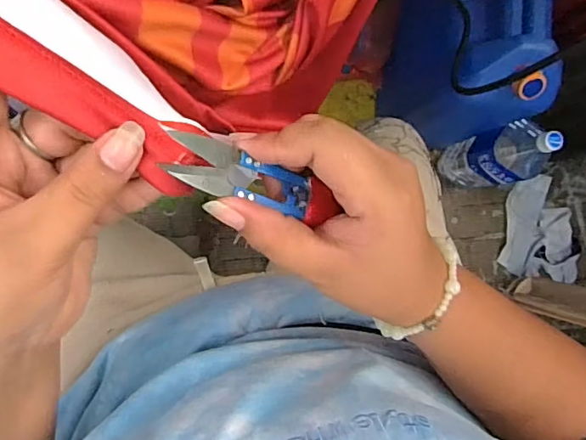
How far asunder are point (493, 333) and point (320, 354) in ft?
0.327

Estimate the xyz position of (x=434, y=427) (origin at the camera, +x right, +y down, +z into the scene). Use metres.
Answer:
(0.064, 0.093, 0.232)

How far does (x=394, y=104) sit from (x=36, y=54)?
0.861 meters

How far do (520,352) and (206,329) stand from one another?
8.47 inches

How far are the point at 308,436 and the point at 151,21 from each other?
0.229m

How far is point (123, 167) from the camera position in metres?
0.209

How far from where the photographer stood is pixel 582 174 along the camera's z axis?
113.3 centimetres

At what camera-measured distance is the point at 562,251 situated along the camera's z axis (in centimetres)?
110.2

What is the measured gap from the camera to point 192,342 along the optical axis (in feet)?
1.251

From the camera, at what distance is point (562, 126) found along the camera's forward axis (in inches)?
40.89

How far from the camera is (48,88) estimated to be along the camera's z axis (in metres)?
0.197

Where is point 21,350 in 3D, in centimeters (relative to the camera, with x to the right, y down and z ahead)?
(-11.8, 5.7, 22.5)

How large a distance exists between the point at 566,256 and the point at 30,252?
1.136m

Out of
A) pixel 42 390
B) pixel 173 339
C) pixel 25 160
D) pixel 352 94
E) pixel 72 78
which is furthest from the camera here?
pixel 352 94

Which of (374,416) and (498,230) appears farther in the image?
(498,230)

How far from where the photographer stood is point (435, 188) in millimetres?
614

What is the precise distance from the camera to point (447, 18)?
745mm

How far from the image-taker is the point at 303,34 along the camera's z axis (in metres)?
0.340

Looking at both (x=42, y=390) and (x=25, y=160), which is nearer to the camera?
(x=25, y=160)

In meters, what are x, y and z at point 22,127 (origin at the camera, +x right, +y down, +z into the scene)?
(-0.114, -0.039, 0.218)

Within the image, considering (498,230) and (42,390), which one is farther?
(498,230)

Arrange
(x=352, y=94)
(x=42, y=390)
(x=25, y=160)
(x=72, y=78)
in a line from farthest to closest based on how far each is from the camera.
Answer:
(x=352, y=94), (x=42, y=390), (x=25, y=160), (x=72, y=78)

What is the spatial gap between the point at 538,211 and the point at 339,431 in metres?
1.020
